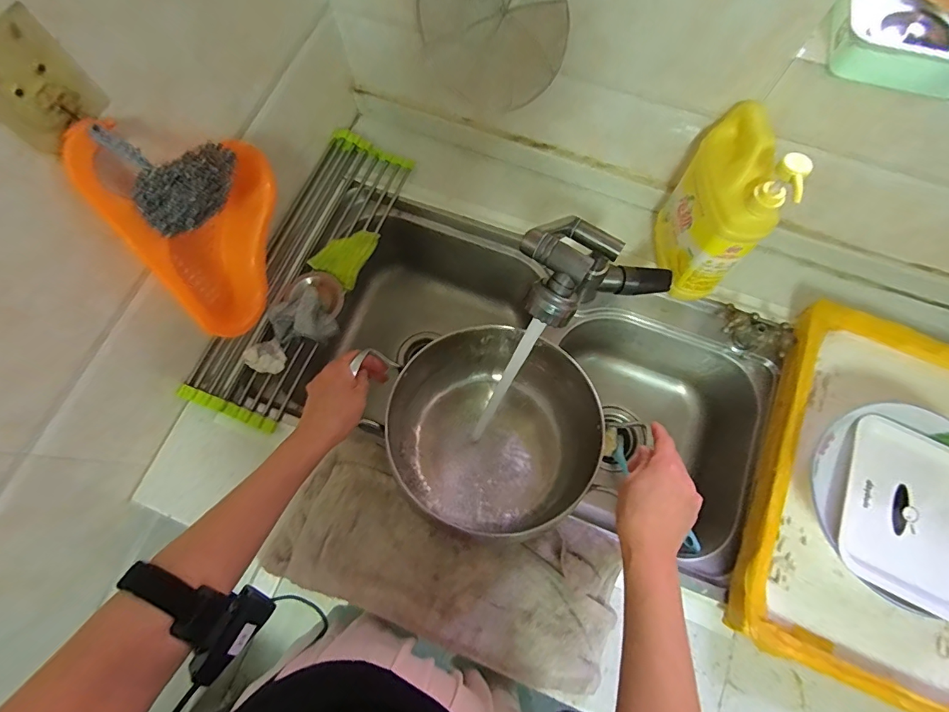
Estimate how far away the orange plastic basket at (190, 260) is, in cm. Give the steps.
Endpoints: (76, 122), (258, 320)
True span ≈ 29.2 cm
Apparent span = √((258 - 76)² + (320 - 122)²) = 269 px
Focal length ≈ 450 px
Distance from the camera = focal length × true span / apparent span = 450 × 29.2 / 269 = 48.8 cm
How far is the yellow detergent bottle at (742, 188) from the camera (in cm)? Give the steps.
Endpoints: (669, 293), (807, 155)
True span ≈ 23.8 cm
Apparent span = √((807 - 669)² + (293 - 155)²) = 195 px
Distance from the camera = focal length × true span / apparent span = 450 × 23.8 / 195 = 54.9 cm
